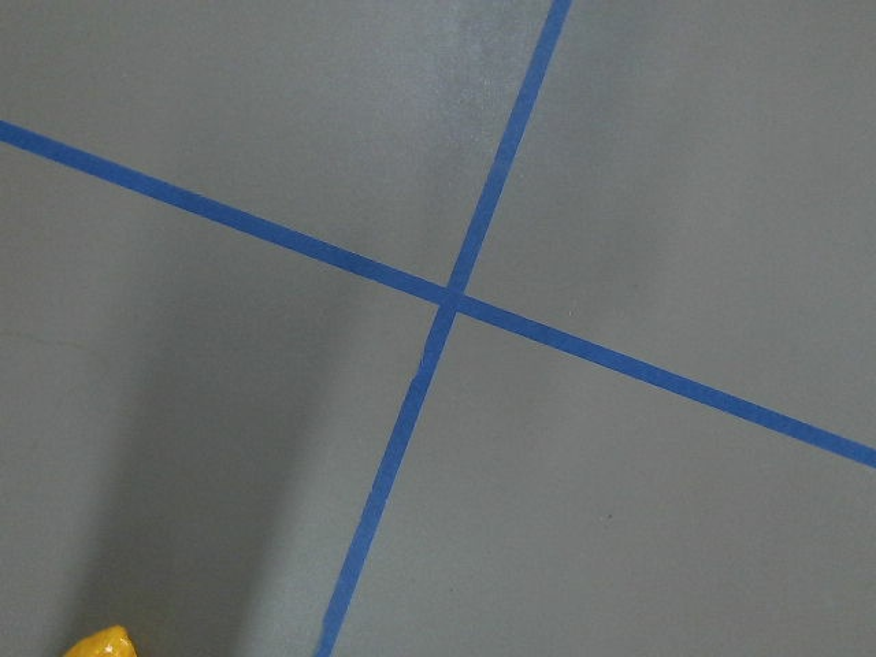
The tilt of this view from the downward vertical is 6 deg.
